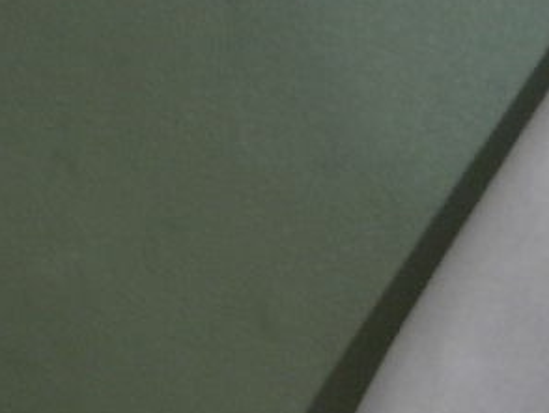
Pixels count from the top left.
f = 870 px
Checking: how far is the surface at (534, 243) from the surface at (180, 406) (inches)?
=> 2.6 in.
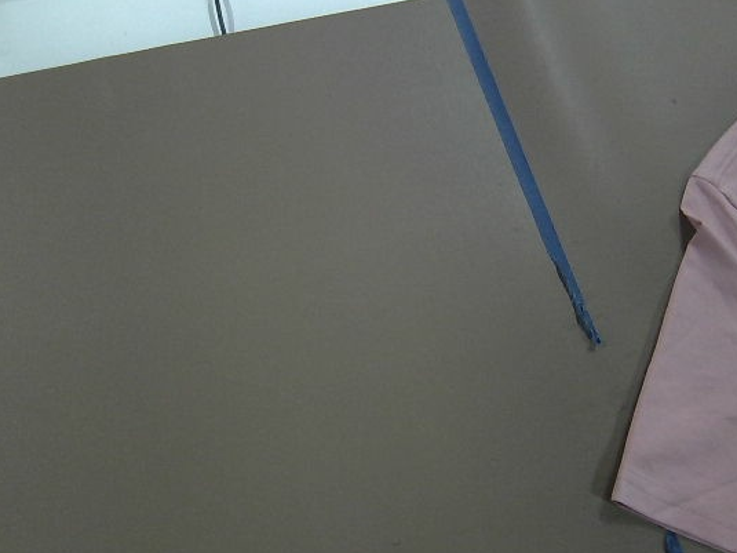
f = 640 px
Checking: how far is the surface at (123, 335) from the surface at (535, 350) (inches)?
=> 9.2 in.
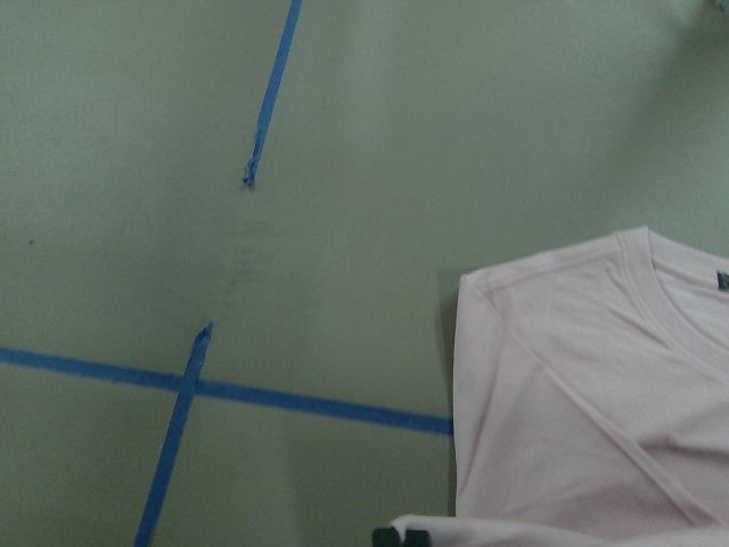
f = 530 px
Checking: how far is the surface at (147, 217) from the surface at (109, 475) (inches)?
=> 7.1 in.
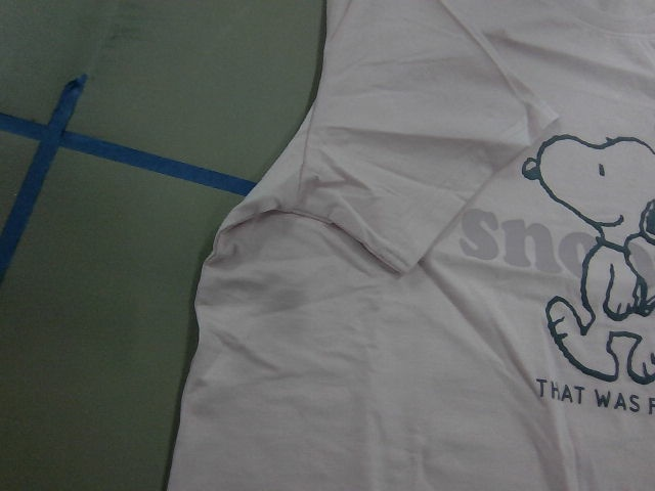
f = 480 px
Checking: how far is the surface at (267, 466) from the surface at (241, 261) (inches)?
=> 4.3 in.
